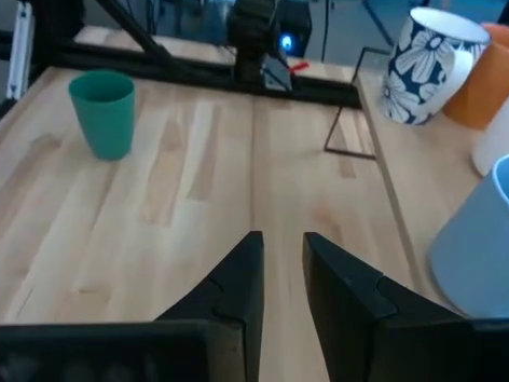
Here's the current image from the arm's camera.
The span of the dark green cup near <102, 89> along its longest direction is 11.7 centimetres.
